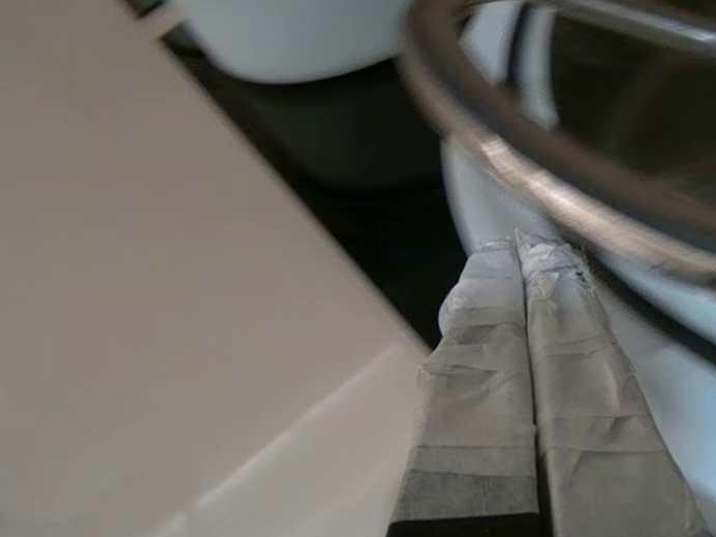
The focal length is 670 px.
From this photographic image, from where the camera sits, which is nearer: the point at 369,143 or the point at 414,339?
the point at 414,339

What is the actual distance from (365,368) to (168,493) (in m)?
0.113

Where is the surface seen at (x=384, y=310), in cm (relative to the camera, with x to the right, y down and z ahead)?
(1.5, 2.1, 33.5)

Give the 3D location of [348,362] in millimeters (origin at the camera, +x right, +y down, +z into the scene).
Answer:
(-3, 46, 326)

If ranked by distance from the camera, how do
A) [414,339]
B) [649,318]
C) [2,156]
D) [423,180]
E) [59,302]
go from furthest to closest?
[2,156] → [59,302] → [423,180] → [414,339] → [649,318]

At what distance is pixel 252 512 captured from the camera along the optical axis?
30.2cm

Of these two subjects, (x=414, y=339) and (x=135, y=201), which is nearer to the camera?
(x=414, y=339)

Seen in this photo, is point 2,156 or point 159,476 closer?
point 159,476

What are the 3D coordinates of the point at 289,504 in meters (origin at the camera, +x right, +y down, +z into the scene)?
(-0.029, 0.103, 0.294)

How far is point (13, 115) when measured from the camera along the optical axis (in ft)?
2.388

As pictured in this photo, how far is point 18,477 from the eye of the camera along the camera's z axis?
1.303 feet

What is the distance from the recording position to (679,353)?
0.444 feet

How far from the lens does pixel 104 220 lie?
0.525 meters

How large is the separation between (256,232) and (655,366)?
31.7 cm

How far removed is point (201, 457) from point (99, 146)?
14.28 inches

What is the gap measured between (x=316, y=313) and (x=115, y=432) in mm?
128

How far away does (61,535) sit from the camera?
0.354 metres

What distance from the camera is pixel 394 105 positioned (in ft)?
1.476

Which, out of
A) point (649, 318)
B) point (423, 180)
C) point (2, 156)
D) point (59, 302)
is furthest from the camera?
point (2, 156)

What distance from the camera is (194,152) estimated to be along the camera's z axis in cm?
52.5

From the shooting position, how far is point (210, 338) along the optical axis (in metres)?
0.389

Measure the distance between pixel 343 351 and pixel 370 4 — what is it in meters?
0.241
